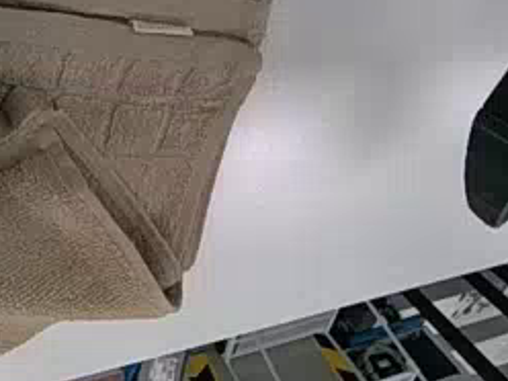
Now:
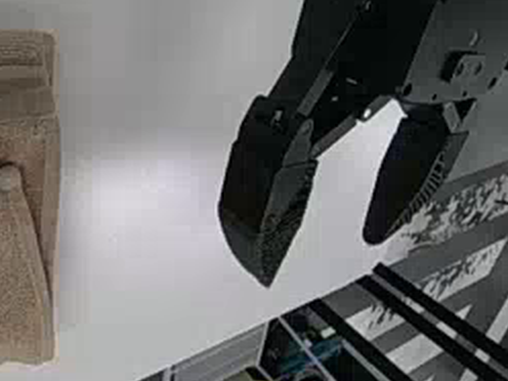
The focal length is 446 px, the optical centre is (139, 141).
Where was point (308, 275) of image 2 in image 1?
[457, 248]
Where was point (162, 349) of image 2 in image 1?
[293, 301]
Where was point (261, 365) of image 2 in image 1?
[330, 333]
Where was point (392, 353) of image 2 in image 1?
[481, 344]
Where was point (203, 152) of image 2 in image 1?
[388, 95]
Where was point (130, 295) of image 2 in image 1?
[276, 242]
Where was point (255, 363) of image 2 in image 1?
[324, 330]
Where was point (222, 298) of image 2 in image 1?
[364, 258]
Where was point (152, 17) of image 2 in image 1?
out of view
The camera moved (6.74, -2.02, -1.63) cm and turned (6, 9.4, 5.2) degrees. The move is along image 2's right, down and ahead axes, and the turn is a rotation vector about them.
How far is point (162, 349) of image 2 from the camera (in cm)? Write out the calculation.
Same point in image 1: (293, 301)
Lens distortion: small
Corrected for the turn = (293, 301) rotated by (-6, -9.4, -5.2) degrees = (235, 336)
Parallax in x = 235 - 162 = 73 px
Pixels from centre = 235 - 139 = 96 px
Depth = (focal length × move right - pixels from centre × move ahead) / parallax = (446 × 6.74 - 96 × (-1.63)) / 73 = (3006.04 - (-156.48)) / 73 = 3162.52 / 73 = 43.3 cm
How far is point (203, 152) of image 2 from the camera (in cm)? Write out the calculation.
Same point in image 1: (388, 95)
Lens distortion: small
Corrected for the turn = (388, 95) rotated by (-6, -9.4, -5.2) degrees = (295, 126)
Parallax in x = 295 - 203 = 92 px
Pixels from centre = 295 - 139 = 156 px
Depth = (focal length × move right - pixels from centre × move ahead) / parallax = (446 × 6.74 - 156 × (-1.63)) / 92 = (3006.04 - (-254.28)) / 92 = 3260.32 / 92 = 35.4 cm
